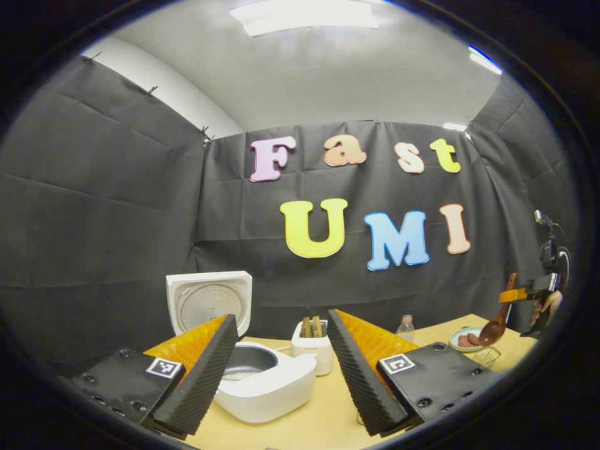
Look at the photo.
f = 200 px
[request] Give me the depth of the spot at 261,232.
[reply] Approx. 1.047 m.
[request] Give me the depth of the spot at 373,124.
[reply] Approx. 1.144 m.
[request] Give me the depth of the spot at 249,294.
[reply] Approx. 0.566 m.
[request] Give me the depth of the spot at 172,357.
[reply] Approx. 0.065 m.
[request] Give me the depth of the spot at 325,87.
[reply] Approx. 2.048 m.
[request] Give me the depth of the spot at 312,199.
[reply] Approx. 1.062 m.
